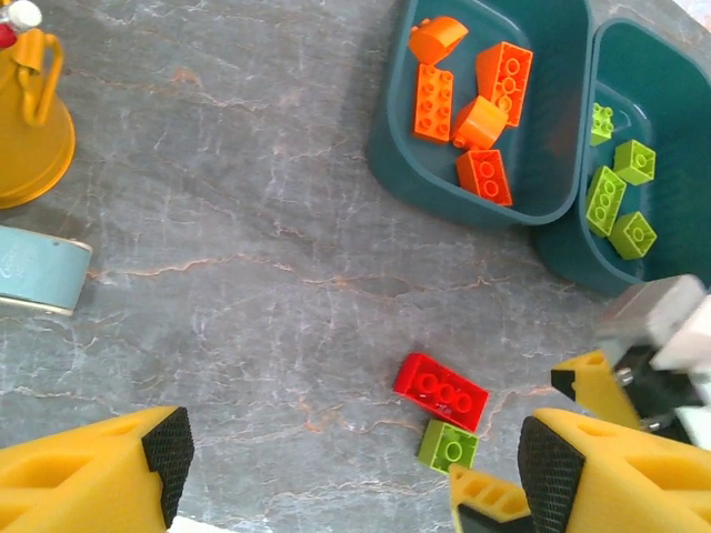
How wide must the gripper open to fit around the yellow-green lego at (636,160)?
That'd be about 4.0 centimeters.
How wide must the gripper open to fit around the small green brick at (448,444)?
That'd be about 3.8 centimeters.
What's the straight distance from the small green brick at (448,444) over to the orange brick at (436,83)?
roughly 28.5 centimeters
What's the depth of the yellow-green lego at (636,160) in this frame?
It's roughly 42.5 centimeters from the lens.
